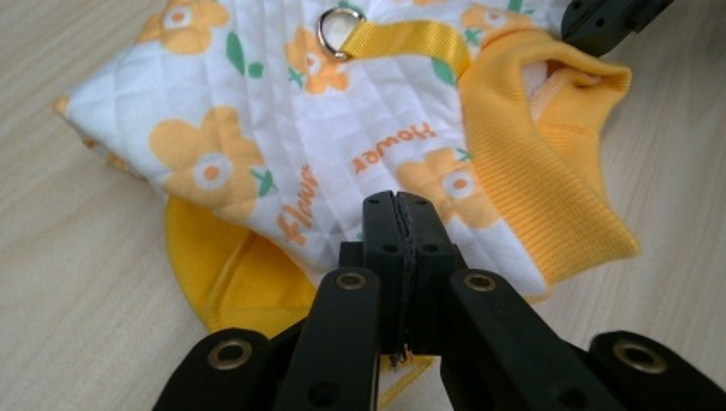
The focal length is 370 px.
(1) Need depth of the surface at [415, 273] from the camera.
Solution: 0.079 m.
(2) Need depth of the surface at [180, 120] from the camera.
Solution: 0.081 m.
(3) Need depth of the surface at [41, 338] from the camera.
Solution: 0.112 m.
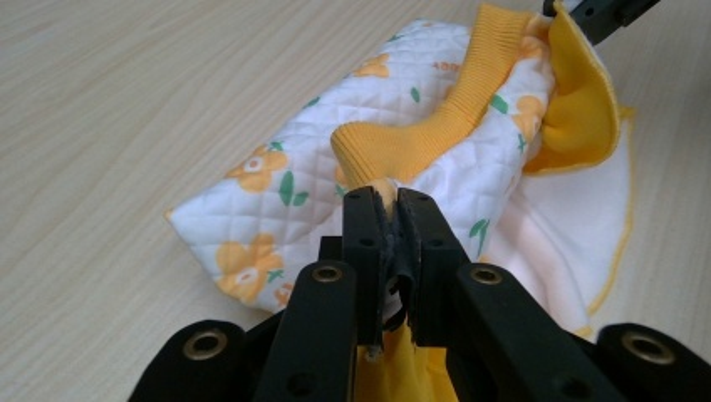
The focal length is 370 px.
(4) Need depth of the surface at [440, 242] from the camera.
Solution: 0.078 m.
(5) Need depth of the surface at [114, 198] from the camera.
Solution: 0.184 m.
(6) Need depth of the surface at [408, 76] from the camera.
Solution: 0.195 m.
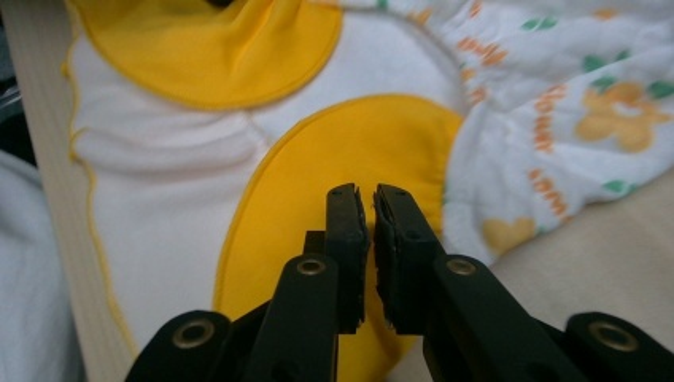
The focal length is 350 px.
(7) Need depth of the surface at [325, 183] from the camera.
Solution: 0.101 m.
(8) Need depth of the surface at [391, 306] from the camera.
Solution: 0.074 m.
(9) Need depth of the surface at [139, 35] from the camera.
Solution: 0.172 m.
